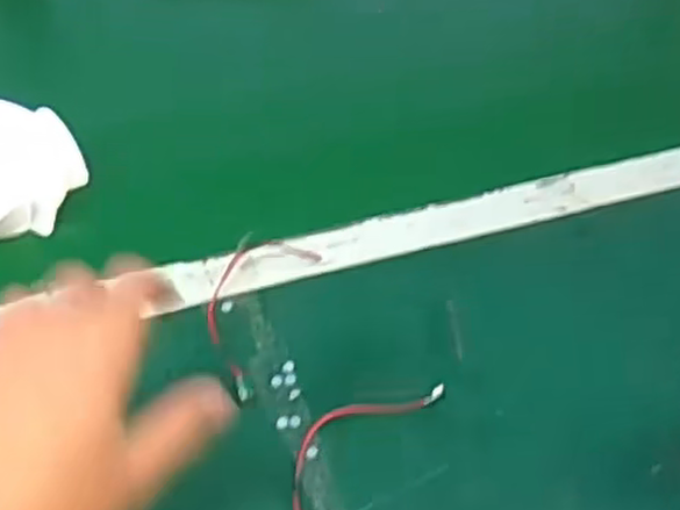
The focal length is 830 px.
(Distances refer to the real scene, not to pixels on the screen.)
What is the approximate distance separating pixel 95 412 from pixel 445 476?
0.234 metres

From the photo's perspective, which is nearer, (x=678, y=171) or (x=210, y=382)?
(x=210, y=382)

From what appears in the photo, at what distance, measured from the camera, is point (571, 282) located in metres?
0.554

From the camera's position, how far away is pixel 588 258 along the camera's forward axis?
22.19 inches

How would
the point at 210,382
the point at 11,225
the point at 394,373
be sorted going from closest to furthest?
1. the point at 210,382
2. the point at 394,373
3. the point at 11,225

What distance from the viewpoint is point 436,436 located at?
0.481 metres

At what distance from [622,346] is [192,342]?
27.5 centimetres

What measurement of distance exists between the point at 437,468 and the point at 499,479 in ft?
0.116

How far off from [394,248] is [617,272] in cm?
15.4

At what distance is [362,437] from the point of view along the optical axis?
47.6 centimetres

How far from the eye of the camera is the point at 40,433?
27.9 cm

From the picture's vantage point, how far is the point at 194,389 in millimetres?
353

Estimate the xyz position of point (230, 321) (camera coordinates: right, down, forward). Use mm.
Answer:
(-68, 41, 523)

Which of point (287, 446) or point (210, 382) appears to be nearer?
point (210, 382)

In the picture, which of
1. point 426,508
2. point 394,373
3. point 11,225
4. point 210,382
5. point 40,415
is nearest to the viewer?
point 40,415

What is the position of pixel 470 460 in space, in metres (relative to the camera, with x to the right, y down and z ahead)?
(0.075, 0.118, 0.473)

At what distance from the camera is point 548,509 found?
0.453 meters

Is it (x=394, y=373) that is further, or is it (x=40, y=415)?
(x=394, y=373)

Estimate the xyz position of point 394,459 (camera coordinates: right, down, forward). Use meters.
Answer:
(0.031, 0.116, 0.469)

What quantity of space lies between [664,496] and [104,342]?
1.070 ft

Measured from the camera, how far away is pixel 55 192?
0.591m

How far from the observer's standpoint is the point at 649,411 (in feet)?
1.658

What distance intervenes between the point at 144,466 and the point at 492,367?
10.32 inches
